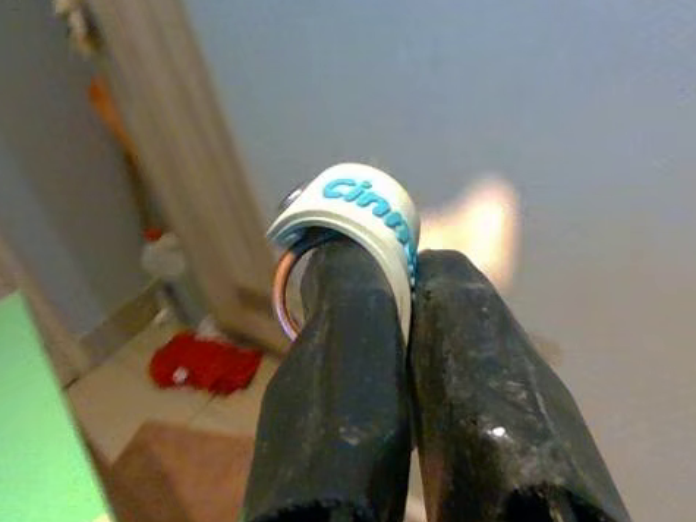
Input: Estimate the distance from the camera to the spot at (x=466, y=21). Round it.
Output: 0.36 m.
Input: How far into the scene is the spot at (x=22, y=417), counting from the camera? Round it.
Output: 0.56 m.
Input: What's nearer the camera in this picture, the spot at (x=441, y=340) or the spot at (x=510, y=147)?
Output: The spot at (x=441, y=340).
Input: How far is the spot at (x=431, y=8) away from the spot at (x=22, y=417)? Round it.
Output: 0.51 m.
